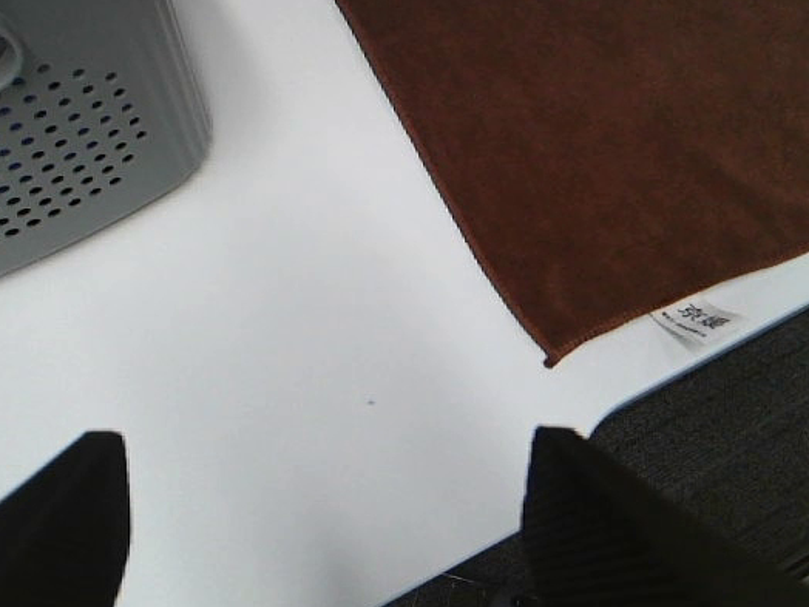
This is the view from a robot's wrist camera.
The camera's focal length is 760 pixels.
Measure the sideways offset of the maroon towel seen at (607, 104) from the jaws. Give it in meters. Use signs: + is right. 0.151
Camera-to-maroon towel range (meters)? 0.396
